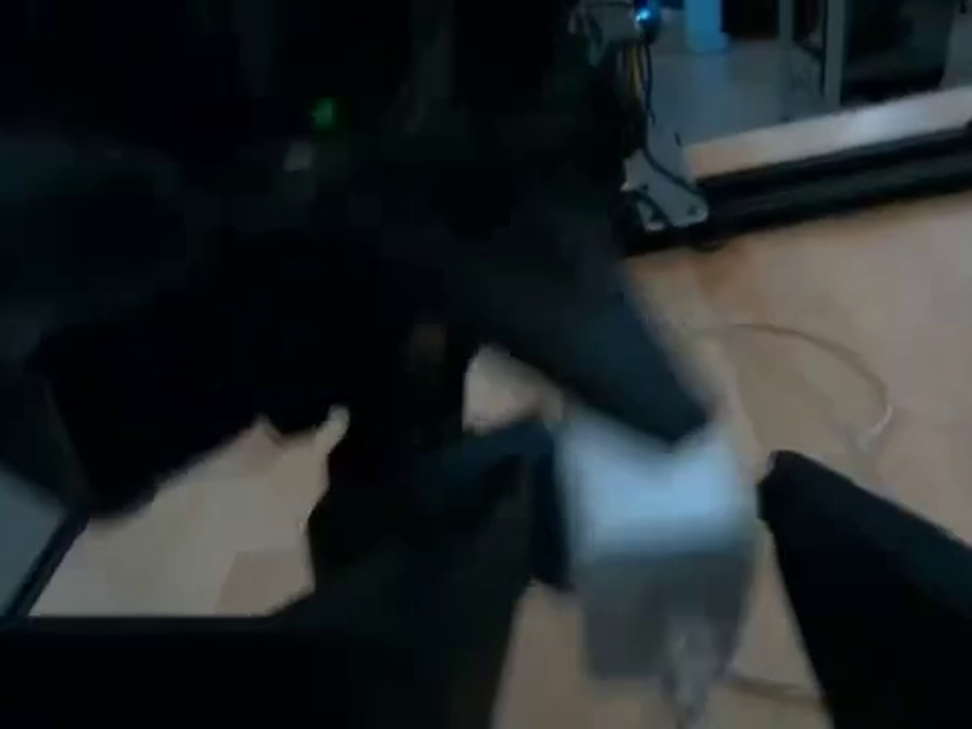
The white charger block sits 1.4 cm from the gripper's fingertips.
